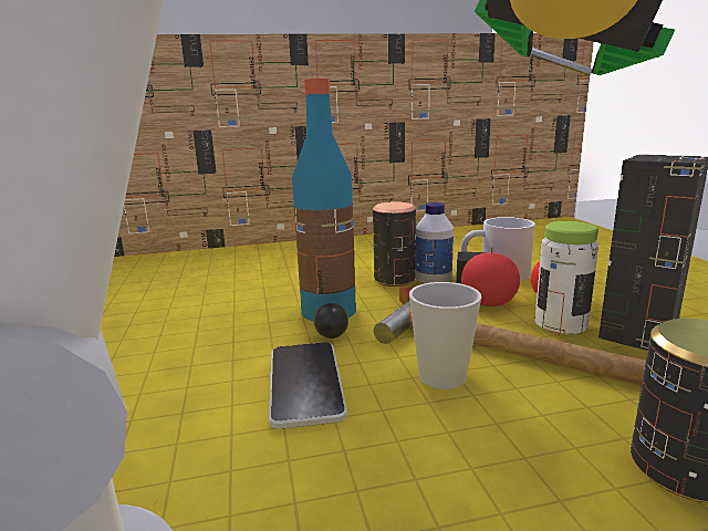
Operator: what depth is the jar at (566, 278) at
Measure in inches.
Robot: The camera depth at the jar at (566, 278) is 22 in.
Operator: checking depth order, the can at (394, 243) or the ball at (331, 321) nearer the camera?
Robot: Looking at the can at (394, 243) and the ball at (331, 321), the camera sits closer to the ball.
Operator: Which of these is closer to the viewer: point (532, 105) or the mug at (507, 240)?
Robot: In the depth comparison of point (532, 105) and the mug at (507, 240), the closer one is the mug at (507, 240).
